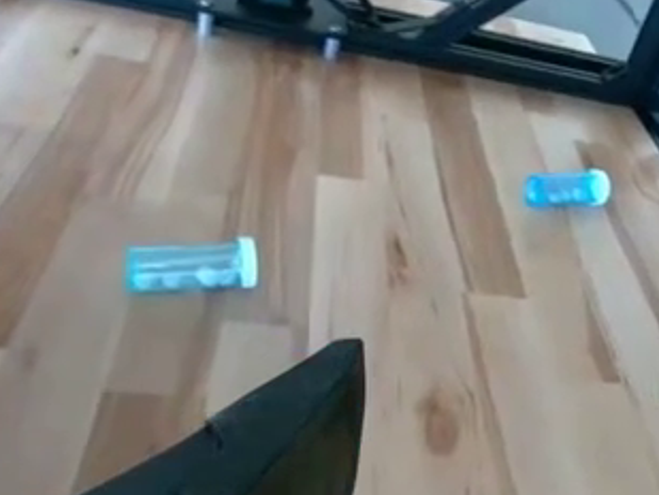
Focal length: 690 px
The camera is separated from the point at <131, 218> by 418 millimeters.
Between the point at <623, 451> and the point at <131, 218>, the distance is 298 millimeters.
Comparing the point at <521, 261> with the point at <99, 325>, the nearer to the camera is the point at <99, 325>.
